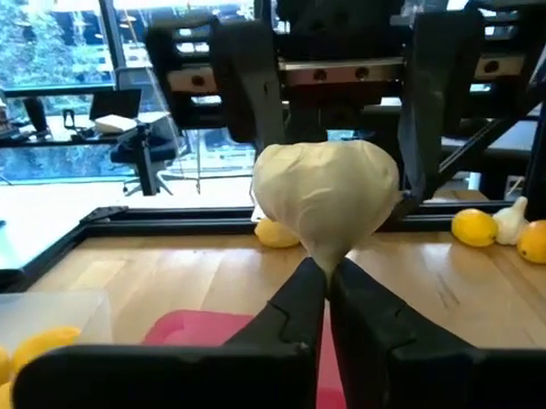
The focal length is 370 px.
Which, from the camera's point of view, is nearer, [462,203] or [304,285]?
[304,285]

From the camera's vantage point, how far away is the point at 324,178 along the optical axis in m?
0.10

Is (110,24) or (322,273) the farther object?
(110,24)

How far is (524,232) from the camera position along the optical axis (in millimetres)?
486

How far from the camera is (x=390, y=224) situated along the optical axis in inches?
22.47

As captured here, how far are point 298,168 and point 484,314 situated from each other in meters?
0.39

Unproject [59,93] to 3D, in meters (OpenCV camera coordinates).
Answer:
(-1.617, -0.843, 2.887)

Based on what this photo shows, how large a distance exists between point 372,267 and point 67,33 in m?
3.24

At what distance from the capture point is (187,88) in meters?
0.18

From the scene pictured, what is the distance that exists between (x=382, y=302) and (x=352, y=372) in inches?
0.81

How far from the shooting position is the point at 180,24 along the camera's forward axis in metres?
0.16

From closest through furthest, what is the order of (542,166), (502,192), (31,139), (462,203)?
(542,166) < (462,203) < (502,192) < (31,139)

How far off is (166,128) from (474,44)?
247.7cm

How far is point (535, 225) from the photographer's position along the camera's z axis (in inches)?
18.96

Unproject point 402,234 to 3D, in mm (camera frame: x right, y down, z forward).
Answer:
(200, 47, 560)

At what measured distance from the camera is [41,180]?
3264 mm

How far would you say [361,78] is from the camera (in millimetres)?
174

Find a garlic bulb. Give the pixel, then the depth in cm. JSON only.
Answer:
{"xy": [327, 194], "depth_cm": 9.5}
